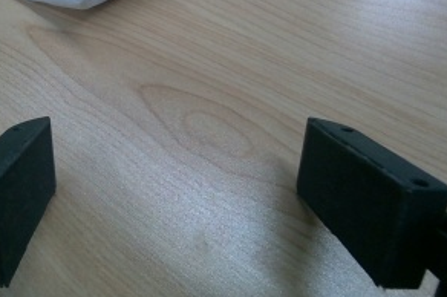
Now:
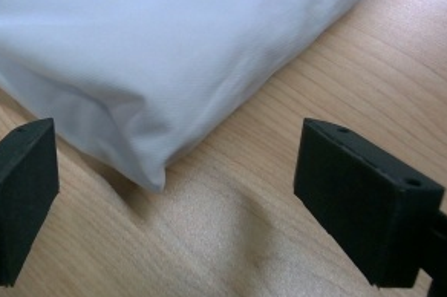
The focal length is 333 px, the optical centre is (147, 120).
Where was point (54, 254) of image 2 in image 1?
out of view
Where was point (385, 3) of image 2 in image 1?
out of view
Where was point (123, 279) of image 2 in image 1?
[21, 109]
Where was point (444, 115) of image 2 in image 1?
out of view
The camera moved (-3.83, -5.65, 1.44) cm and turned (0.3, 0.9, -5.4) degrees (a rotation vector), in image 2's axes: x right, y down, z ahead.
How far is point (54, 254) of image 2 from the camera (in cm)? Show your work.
In image 1: out of view, so can't triangulate
Estimated depth: about 10.5 cm
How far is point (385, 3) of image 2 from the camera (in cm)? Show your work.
In image 1: out of view, so can't triangulate
Estimated depth: about 18.2 cm
